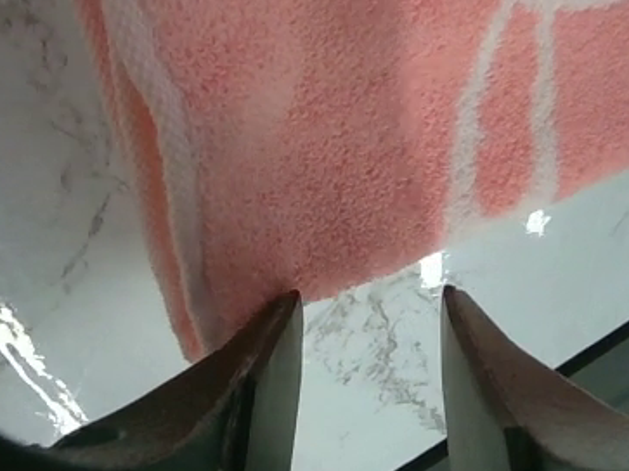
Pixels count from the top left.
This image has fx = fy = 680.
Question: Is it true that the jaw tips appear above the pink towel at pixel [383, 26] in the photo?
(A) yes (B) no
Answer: (B)

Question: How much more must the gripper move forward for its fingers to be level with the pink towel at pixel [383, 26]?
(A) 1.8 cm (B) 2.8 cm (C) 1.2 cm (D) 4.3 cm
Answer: (B)

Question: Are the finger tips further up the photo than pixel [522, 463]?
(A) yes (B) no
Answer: (A)

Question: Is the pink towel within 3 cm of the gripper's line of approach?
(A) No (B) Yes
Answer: (A)

